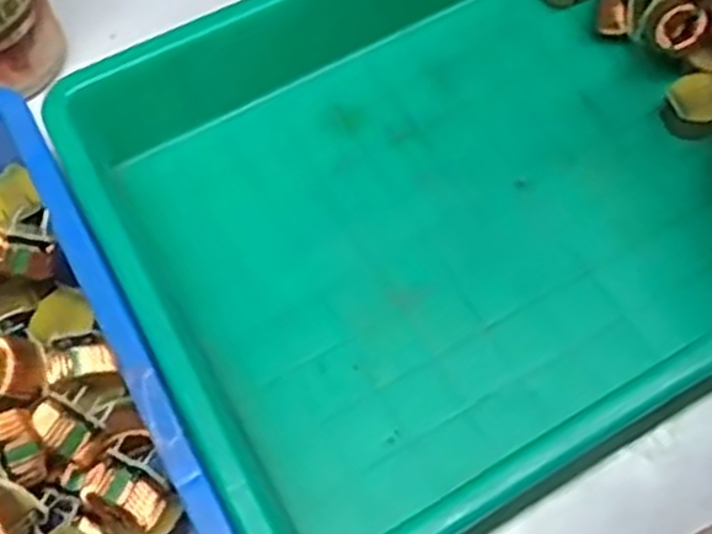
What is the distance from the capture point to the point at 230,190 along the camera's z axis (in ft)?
1.373

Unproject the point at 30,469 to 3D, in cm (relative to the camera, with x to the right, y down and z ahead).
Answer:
(-11.9, 7.3, 31.9)

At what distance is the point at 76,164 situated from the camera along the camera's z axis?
35.6 centimetres

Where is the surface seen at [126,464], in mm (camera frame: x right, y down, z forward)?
(-84, 72, 320)

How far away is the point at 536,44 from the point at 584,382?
18.0 cm

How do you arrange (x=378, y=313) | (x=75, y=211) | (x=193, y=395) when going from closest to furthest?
1. (x=193, y=395)
2. (x=75, y=211)
3. (x=378, y=313)

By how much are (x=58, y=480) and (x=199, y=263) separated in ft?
0.364

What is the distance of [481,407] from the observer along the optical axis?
37.4cm

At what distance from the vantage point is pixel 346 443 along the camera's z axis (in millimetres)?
368

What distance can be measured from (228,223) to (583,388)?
0.583 feet

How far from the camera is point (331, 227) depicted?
410 millimetres

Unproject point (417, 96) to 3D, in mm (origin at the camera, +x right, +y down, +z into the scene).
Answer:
(31, -87, 437)

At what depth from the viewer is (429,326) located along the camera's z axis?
388 mm

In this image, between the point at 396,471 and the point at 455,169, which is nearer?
the point at 396,471

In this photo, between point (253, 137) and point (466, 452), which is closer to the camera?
point (466, 452)

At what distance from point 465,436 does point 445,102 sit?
0.556ft

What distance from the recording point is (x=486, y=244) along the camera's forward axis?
1.331 ft

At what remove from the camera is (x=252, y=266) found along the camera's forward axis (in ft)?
1.311

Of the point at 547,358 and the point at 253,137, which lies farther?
the point at 253,137

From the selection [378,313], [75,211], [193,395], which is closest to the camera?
[193,395]

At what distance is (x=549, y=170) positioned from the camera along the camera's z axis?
423 millimetres

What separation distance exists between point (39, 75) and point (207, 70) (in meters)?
0.095

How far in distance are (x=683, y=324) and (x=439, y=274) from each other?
0.108 metres
